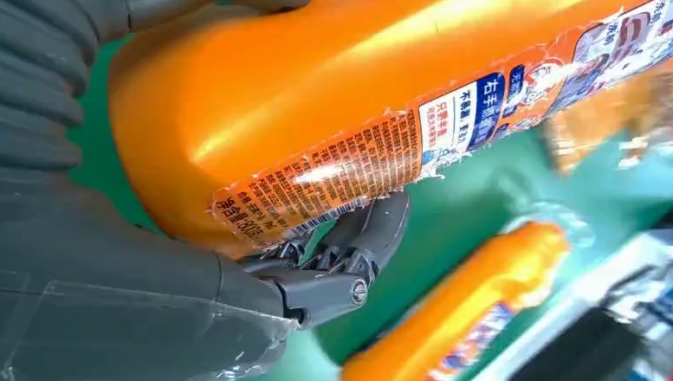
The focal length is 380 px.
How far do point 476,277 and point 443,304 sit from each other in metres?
0.041

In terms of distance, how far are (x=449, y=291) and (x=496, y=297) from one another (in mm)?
41

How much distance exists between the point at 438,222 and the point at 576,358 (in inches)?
21.50

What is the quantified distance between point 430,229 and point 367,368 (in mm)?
145

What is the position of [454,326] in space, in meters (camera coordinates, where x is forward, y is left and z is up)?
(0.342, -0.108, -0.125)

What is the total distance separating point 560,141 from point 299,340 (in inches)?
11.93

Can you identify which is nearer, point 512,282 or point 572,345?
point 512,282

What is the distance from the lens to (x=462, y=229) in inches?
14.28

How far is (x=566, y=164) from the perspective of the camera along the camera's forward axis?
37.2cm

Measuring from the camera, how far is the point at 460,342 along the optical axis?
34.3cm

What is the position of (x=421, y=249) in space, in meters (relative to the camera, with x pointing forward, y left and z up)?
(0.349, -0.079, -0.055)

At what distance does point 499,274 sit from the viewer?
0.346 metres

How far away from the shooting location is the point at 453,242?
0.366 meters

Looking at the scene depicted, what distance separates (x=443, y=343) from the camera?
13.45 inches

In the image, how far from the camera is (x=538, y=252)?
0.352 m

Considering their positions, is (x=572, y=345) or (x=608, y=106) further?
(x=572, y=345)

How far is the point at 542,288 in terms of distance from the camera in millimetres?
355

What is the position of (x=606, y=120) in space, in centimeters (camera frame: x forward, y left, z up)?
(37.1, -27.0, 7.0)

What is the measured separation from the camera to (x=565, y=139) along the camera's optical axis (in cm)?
35.2

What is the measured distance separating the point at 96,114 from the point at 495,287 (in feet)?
1.097

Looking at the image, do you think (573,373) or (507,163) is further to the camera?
(573,373)
